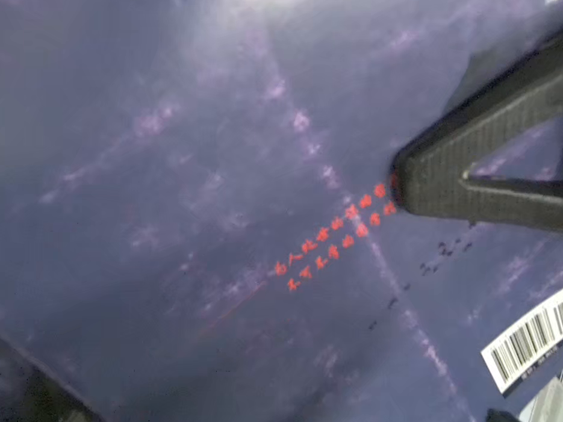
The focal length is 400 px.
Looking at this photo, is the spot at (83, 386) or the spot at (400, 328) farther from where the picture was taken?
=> spot at (400, 328)
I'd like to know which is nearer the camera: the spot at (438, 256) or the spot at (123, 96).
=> spot at (123, 96)
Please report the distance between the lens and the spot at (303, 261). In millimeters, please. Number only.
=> 101
